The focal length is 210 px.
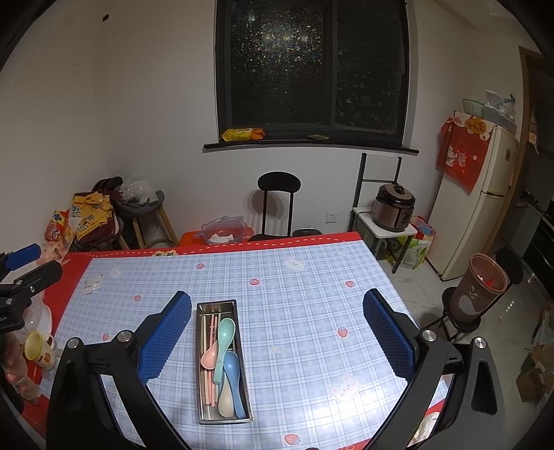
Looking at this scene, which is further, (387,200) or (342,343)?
(387,200)

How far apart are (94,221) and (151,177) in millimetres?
544

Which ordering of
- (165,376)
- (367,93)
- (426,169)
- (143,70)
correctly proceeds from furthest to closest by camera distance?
1. (426,169)
2. (367,93)
3. (143,70)
4. (165,376)

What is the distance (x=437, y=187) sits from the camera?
5.075 ft

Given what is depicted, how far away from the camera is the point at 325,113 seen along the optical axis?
126.5 centimetres

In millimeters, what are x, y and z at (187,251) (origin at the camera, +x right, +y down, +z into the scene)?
(-301, 72, 682)

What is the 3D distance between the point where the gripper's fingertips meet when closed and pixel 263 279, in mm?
469

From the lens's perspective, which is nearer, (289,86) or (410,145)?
(289,86)

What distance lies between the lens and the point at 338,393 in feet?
1.046

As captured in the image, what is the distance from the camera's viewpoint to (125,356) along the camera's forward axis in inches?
2.09

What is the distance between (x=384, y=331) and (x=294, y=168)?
52.81 inches

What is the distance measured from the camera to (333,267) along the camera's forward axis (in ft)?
2.038

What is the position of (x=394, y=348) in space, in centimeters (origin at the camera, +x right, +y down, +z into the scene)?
(5.1, 5.0, 7.0)

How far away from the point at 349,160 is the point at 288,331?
124.9 cm

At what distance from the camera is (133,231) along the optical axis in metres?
1.124

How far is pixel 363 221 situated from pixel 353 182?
29.5 cm

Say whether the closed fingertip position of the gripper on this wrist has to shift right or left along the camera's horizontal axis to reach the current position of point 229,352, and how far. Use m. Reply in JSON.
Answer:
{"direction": "left", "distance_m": 0.094}

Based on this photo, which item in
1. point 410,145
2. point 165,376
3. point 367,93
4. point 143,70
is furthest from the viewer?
point 410,145

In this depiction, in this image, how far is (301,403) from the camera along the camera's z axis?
0.308m

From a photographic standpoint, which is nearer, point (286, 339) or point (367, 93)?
point (286, 339)

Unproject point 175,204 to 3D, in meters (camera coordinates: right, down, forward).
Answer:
(-0.685, -0.181, 1.345)

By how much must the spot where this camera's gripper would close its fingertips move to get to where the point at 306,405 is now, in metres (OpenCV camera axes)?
(0.058, 0.300, 0.174)

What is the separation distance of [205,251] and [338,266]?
0.431m

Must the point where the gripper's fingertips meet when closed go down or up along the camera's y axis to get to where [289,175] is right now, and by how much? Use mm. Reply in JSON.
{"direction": "up", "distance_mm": 341}

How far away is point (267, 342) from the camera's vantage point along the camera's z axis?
0.427 meters

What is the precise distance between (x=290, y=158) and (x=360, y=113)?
2.149ft

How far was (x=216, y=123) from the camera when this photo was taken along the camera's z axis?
1.120 meters
